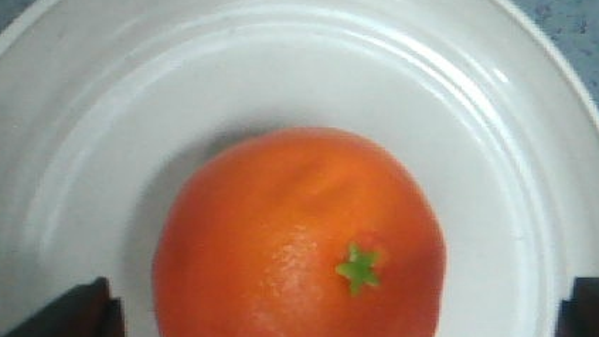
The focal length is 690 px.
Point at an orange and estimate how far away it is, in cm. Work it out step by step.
Position in the image: (300, 255)
Edge pixels: (154, 260), (440, 289)
Apparent span = √((440 - 154)² + (289 - 260)²) = 287 px
True span ≈ 6.5 cm
Depth = focal length · true span / apparent span = 690 · 6.5 / 287 = 15.6 cm
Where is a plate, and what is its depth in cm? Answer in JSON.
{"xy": [215, 33], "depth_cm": 19.8}
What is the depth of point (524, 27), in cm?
20.8
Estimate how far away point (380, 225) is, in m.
0.150
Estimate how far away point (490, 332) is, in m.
0.217
